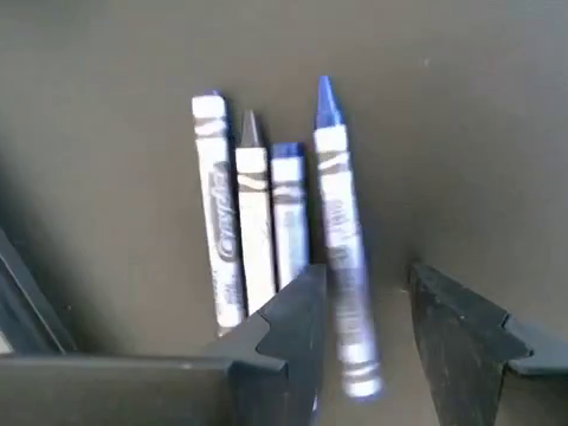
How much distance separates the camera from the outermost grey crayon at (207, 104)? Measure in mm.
109
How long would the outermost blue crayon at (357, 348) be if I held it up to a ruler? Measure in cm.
9.5
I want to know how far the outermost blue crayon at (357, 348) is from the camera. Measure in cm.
11.4
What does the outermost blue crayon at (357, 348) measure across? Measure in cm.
1.0
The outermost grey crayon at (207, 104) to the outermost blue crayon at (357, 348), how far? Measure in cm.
8.4
